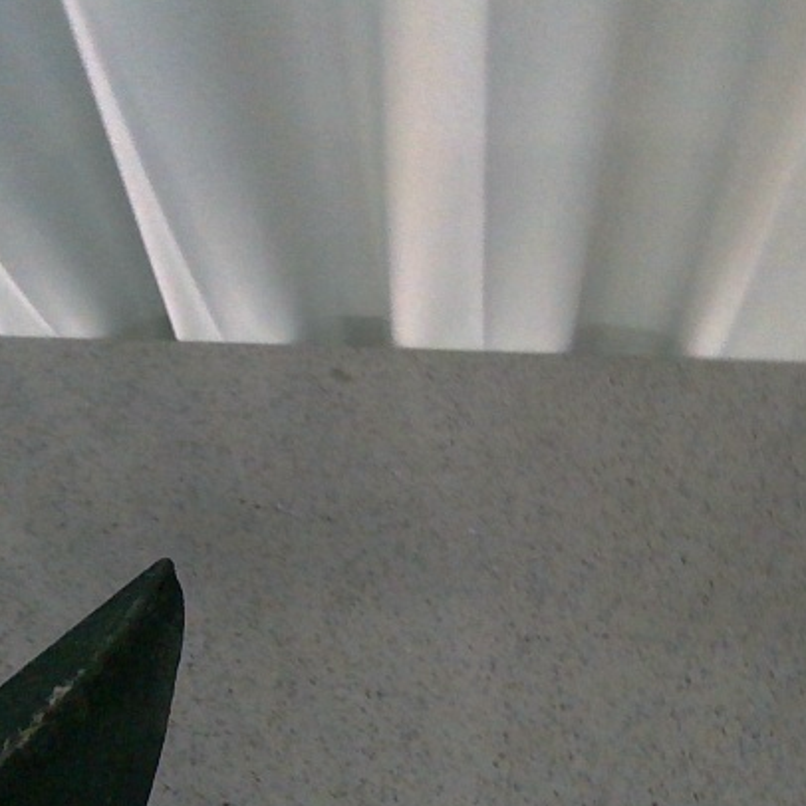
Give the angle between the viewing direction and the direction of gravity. 42 deg
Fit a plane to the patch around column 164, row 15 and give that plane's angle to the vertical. 7 deg
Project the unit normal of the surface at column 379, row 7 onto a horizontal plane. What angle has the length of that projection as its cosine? 2 deg
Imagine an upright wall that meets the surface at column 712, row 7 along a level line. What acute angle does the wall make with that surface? 6 deg
